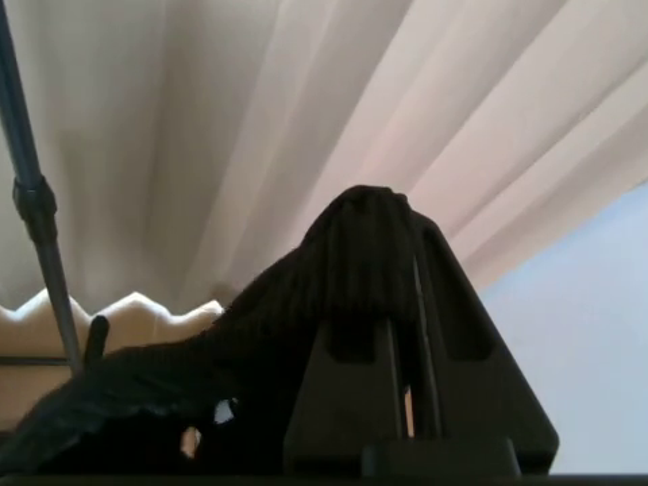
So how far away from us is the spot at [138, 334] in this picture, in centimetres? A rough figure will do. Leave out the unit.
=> 123
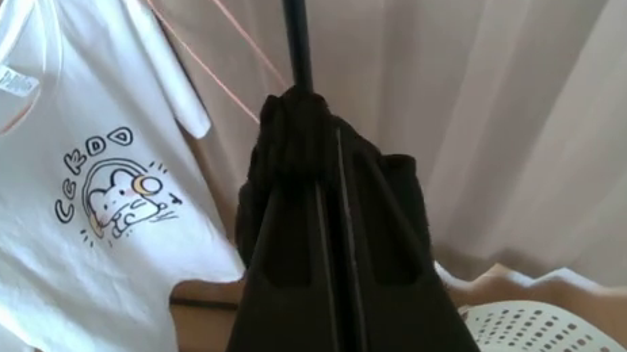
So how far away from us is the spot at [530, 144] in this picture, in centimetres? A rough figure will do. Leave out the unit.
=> 79
